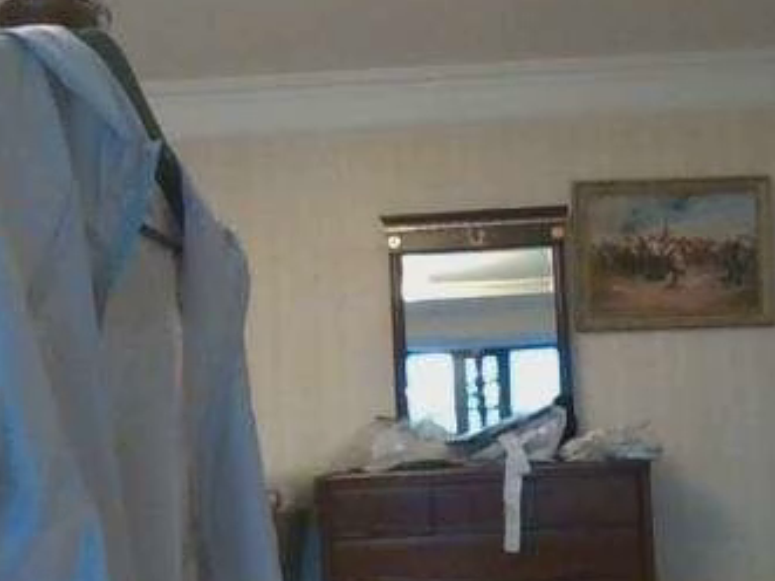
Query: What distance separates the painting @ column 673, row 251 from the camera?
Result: approximately 376.3 cm
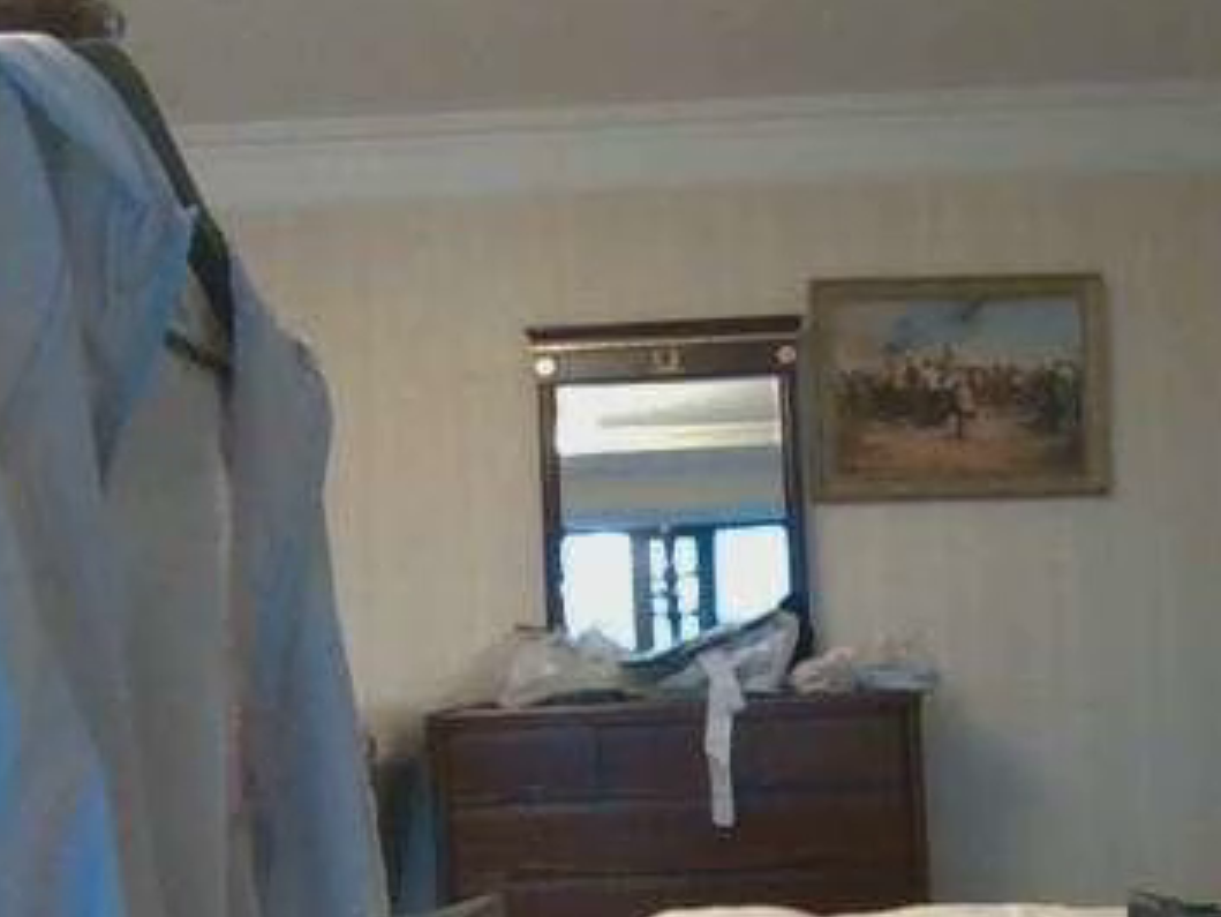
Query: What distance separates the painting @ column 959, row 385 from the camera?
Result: approximately 376.0 cm
